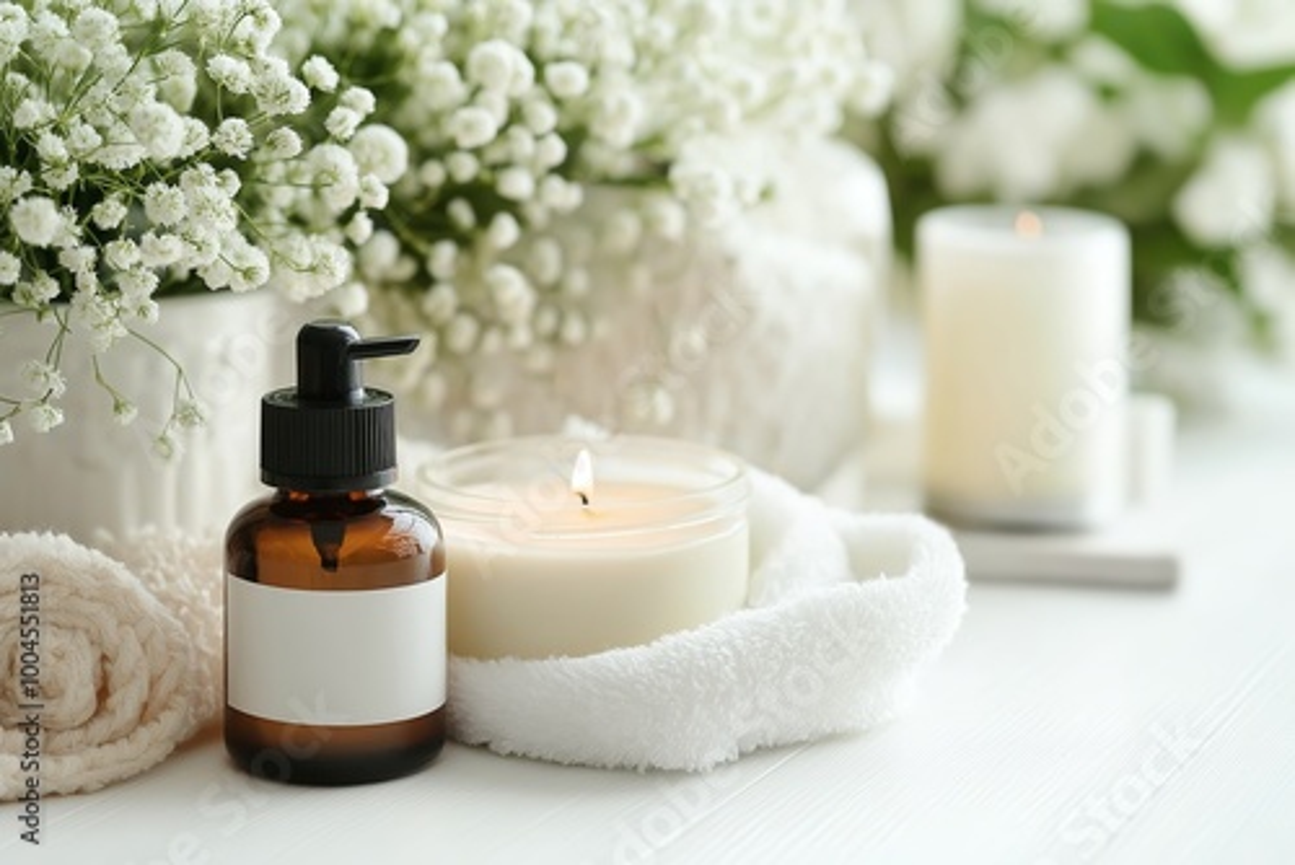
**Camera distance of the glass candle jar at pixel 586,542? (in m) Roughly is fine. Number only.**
0.92

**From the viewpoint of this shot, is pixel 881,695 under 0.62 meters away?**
no

